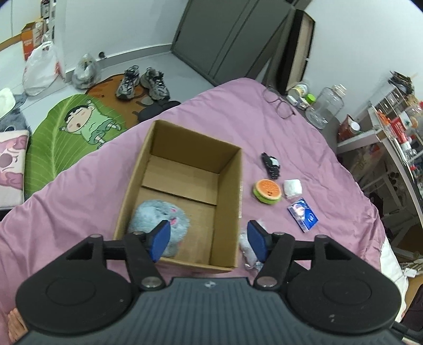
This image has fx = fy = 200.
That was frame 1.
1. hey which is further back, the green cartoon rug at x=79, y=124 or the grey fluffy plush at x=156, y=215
the green cartoon rug
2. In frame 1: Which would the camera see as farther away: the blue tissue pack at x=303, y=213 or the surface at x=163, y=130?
That's the blue tissue pack at x=303, y=213.
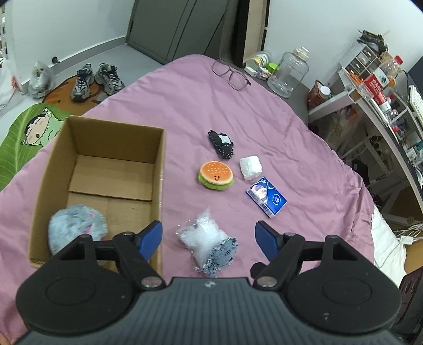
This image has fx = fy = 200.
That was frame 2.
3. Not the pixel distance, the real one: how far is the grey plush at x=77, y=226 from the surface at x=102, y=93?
Straight line: 1.023 m.
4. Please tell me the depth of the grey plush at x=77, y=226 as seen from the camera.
The camera is 0.185 m from the grey plush at x=77, y=226.
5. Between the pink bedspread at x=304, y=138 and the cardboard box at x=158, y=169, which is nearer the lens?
Going with the cardboard box.
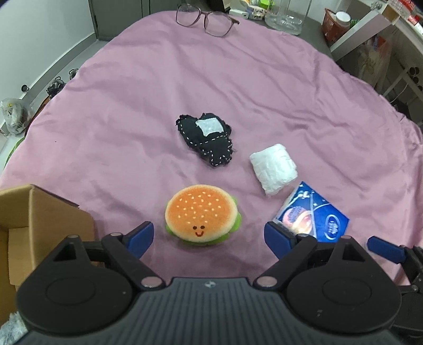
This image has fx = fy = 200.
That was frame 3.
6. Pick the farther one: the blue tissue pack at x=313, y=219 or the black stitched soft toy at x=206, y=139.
The black stitched soft toy.
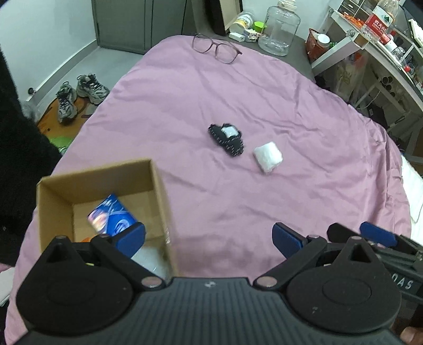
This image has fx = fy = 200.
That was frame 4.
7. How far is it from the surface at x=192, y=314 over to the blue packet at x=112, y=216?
Approximately 0.227 m.
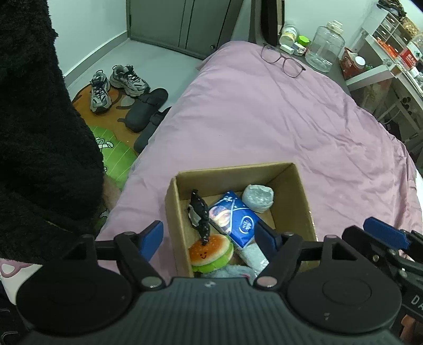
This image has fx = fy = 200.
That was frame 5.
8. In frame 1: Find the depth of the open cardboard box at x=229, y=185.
0.335 m from the camera.
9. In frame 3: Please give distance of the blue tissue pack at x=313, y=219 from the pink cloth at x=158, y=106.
Roughly 0.215 m.
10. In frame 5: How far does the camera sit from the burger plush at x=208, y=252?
Close to 0.222 m.
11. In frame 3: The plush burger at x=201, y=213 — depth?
Maybe 0.155 m.
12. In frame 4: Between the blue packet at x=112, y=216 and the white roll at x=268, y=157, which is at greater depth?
The more distant is the white roll.
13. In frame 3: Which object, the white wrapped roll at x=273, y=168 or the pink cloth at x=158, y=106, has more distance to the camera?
It would be the pink cloth.
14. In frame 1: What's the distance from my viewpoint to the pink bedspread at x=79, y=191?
Estimated at 0.276 m.
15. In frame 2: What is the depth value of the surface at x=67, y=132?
About 0.228 m.
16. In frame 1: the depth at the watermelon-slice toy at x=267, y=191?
Approximately 0.397 m.
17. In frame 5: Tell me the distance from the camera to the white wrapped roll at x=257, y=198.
Roughly 0.263 m from the viewpoint.
